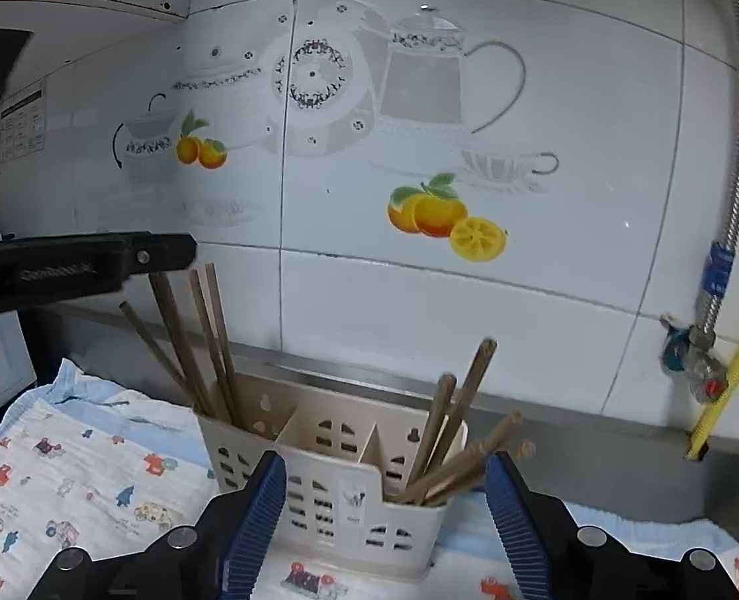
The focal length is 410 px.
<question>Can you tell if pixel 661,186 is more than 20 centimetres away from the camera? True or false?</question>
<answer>True.</answer>
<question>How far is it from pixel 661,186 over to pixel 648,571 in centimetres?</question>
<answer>31.3</answer>
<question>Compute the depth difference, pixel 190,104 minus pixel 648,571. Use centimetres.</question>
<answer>29.1</answer>
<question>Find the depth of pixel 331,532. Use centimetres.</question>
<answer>27.4</answer>
